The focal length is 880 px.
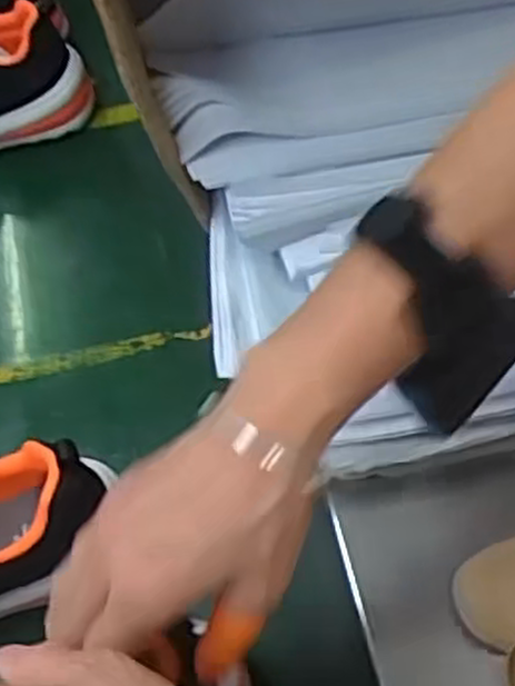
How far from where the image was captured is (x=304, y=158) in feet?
1.580

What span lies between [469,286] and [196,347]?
0.312 m

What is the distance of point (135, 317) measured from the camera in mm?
649

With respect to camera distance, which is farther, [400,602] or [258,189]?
[400,602]

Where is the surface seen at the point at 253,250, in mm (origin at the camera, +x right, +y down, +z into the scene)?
(-1, -50, 499)

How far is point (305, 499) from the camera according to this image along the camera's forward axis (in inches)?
12.84

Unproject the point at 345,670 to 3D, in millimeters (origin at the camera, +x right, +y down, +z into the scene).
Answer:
(48, 179, 463)

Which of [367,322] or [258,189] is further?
[258,189]

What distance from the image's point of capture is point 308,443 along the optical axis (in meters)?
0.320

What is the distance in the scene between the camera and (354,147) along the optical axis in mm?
480

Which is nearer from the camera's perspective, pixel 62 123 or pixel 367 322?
pixel 367 322

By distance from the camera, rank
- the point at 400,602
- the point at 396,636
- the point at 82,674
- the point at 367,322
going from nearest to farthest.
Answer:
the point at 82,674 → the point at 367,322 → the point at 396,636 → the point at 400,602

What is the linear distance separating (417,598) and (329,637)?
12.4 cm

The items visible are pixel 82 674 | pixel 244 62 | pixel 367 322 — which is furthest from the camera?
pixel 244 62

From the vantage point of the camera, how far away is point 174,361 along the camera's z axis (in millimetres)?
601

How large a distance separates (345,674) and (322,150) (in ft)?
0.930

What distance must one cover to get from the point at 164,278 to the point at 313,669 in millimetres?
305

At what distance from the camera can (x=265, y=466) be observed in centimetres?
31.8

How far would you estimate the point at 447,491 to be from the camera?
0.527 metres

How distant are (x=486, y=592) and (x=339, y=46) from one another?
0.309m

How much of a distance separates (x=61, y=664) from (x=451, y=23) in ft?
1.280

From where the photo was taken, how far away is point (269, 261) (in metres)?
0.502

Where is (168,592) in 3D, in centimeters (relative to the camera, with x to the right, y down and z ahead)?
(-3.2, 9.1, 31.9)
